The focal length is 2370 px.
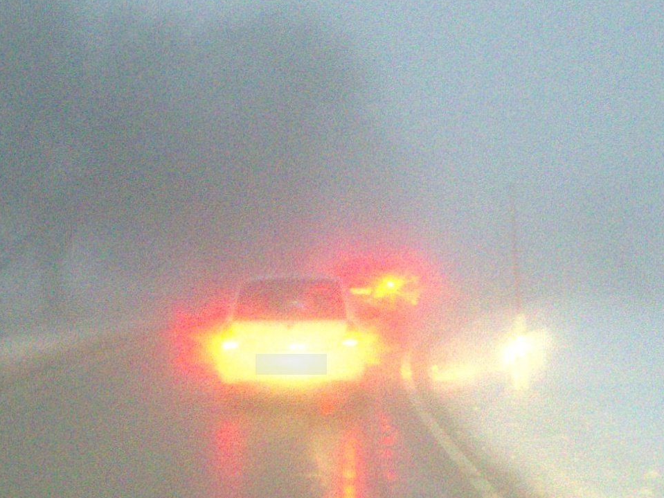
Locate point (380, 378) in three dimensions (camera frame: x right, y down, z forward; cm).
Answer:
(49, 130, 2398)

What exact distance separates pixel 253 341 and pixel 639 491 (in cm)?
946

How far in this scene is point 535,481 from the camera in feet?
54.9

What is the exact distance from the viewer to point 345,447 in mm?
23898

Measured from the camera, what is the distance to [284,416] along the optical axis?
23.8 meters

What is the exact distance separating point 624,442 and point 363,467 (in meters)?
5.07

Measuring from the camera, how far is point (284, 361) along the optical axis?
941 inches

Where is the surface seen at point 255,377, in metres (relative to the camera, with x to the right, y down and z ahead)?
(-0.78, 1.29, 23.90)

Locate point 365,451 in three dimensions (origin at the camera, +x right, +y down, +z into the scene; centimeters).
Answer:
(34, 204, 2399)

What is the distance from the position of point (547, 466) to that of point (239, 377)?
683 cm

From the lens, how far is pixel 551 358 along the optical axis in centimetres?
2396

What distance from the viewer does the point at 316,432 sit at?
23.8 m

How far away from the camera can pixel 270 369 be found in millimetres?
23868

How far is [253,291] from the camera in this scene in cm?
2418

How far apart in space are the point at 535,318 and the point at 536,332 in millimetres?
147

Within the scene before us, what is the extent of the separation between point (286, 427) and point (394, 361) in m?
1.27

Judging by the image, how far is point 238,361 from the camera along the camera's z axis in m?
24.0

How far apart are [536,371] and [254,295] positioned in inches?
117
